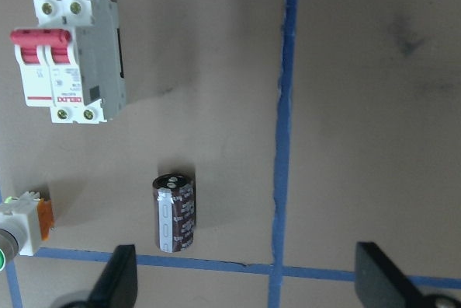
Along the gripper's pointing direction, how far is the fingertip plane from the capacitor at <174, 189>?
9.7 centimetres
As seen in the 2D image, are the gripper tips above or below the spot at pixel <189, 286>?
above
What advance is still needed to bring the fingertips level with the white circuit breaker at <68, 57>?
4.3 centimetres
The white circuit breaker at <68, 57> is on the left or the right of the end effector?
left
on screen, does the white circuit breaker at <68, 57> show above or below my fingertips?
above
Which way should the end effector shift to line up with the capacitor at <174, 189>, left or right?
left
